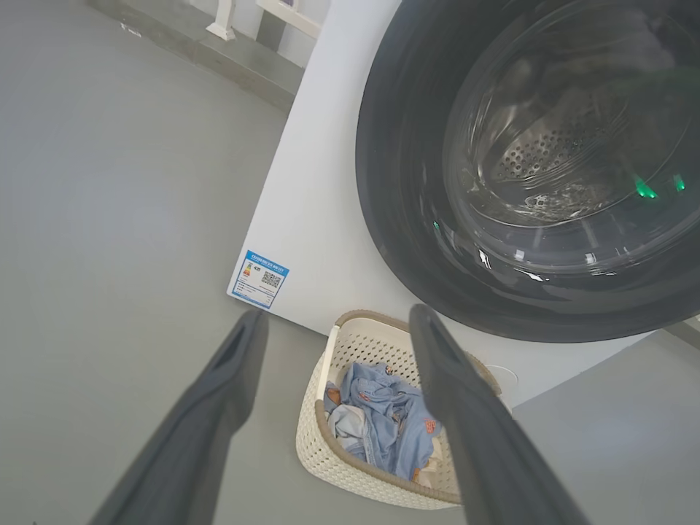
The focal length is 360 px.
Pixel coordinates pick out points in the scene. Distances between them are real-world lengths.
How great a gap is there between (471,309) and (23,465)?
0.51 m

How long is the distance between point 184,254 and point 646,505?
103.5 centimetres

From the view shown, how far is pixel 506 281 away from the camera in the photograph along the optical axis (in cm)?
44.0

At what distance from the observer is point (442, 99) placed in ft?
1.06

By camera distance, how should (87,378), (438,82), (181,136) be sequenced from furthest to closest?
1. (181,136)
2. (87,378)
3. (438,82)

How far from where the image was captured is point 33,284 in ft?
1.46

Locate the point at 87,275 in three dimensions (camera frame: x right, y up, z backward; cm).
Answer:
(-36.3, -1.9, -48.9)

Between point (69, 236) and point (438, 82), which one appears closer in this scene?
point (438, 82)

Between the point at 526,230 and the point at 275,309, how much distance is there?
373 millimetres

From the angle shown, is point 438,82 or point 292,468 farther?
point 292,468

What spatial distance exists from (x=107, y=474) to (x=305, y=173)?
38.0 cm

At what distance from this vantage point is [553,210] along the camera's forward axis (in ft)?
1.50

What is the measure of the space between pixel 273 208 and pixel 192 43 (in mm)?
806

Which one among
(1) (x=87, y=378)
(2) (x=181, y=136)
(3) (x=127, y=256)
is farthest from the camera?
(2) (x=181, y=136)

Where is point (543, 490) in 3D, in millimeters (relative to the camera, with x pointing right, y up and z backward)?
(31, -37, -58)

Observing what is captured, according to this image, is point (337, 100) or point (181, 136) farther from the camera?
point (181, 136)

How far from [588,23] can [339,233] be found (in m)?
0.32

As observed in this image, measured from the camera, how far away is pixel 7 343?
394mm

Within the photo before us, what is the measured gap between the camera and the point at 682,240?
1.269ft

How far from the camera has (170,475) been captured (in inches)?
2.48

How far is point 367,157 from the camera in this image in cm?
35.7

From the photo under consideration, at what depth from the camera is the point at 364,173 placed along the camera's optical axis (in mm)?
369

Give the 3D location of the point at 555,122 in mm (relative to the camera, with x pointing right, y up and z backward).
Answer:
(228, 155, -393)
